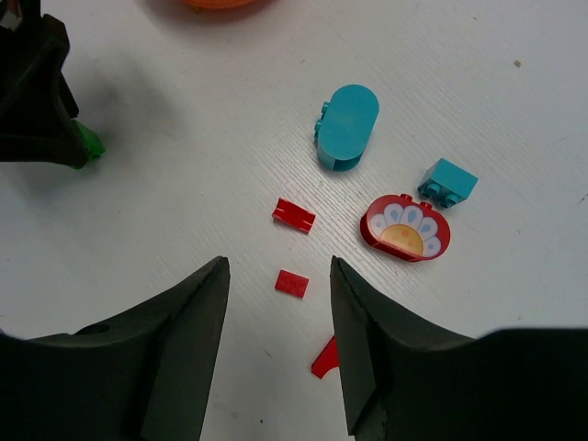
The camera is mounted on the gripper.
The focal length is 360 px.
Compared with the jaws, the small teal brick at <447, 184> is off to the right.
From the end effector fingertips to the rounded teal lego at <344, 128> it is 0.16 meters.
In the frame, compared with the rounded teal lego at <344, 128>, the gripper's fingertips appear lower.
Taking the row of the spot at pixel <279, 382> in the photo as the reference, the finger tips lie above it.
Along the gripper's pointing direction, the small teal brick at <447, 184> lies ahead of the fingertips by 0.11 meters.
